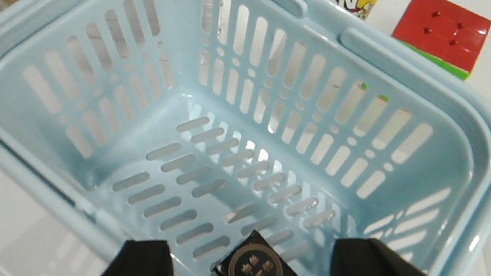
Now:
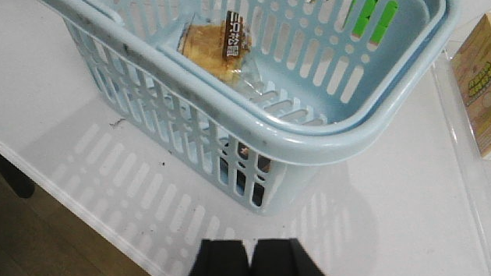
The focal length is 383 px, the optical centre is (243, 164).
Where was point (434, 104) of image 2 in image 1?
hidden
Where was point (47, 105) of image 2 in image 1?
[26, 198]
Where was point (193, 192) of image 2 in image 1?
out of view
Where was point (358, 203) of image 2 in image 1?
out of view
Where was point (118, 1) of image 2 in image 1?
[102, 91]
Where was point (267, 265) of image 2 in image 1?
on the gripper
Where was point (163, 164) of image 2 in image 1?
hidden
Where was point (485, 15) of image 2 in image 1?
out of view
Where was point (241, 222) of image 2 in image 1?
out of view
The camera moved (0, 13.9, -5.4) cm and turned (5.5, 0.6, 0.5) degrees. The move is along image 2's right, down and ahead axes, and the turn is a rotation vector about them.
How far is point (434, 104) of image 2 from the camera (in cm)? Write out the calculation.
Match in image 1: hidden, so can't triangulate
Depth ≈ 49.2 cm
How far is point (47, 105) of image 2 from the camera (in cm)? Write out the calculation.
Match in image 1: (26, 198)
Lens distortion: small
Without the rotation = (26, 198) rotated by (-5.5, -0.6, -0.5) degrees = (18, 238)
Disparity in y = 238 - 105 = 133 px
Pixels from centre = 238 - 164 = 74 px
Depth = (focal length · move down - pixels from centre · move ahead) / disparity = (383 · 13.9 - 74 · (-5.4)) / 133 = (5323.7 - (-399.6)) / 133 = 5723.3 / 133 = 43.0 cm
